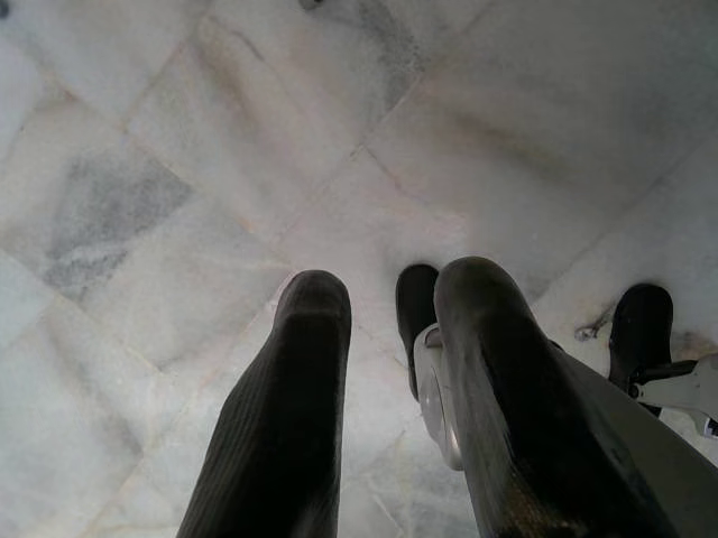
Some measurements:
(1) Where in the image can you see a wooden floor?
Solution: I can't find the wooden floor in this picture.
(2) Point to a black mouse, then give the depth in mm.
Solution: I can't find the black mouse in this picture.
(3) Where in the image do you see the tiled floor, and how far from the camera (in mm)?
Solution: (169, 147), 649 millimeters
